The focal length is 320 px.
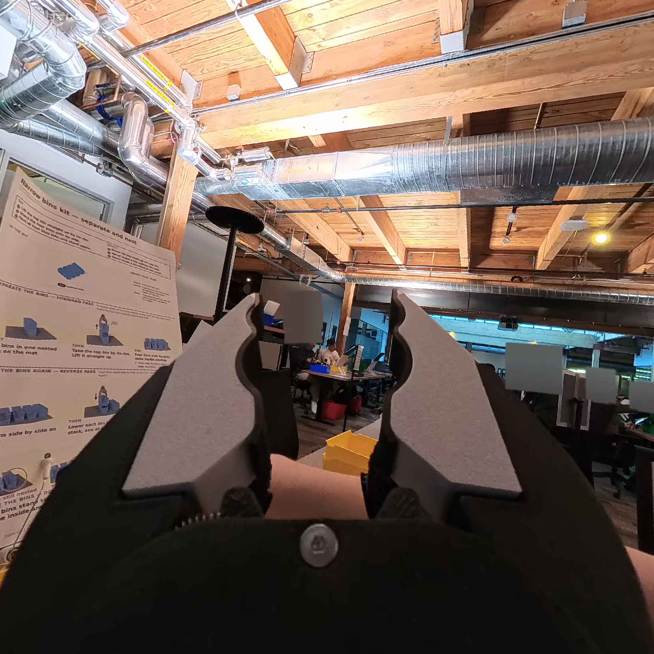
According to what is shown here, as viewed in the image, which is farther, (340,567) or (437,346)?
(437,346)

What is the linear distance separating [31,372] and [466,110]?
106.17 inches

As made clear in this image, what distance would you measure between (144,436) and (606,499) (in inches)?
193.33

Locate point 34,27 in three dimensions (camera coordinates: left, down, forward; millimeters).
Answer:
(1700, -1739, 1846)

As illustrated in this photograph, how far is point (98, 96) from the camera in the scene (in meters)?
2.997

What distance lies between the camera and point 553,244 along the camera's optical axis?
441.2 cm

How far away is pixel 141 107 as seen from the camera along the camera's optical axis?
2846 millimetres

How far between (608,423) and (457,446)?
262.4 cm

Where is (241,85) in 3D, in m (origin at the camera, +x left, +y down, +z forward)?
(0.762, -2.152, 2.835)

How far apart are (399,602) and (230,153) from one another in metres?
3.926

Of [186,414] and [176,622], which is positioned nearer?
[176,622]

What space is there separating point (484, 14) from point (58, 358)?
2.943 metres

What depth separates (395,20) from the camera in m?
2.200

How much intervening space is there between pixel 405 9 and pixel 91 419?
2.937 metres

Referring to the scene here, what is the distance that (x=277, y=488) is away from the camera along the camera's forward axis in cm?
27.1

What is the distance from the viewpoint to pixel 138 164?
2887mm

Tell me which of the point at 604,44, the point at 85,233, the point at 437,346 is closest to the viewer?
the point at 437,346

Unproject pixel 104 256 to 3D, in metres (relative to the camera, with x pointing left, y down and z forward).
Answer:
(0.357, -0.113, 0.514)

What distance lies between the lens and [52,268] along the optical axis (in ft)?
1.438

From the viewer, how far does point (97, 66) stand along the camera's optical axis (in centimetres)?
250.0

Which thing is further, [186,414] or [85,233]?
[85,233]

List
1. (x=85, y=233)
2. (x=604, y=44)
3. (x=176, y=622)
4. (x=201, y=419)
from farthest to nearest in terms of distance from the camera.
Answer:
(x=604, y=44), (x=85, y=233), (x=201, y=419), (x=176, y=622)

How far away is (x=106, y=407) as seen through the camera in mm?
459
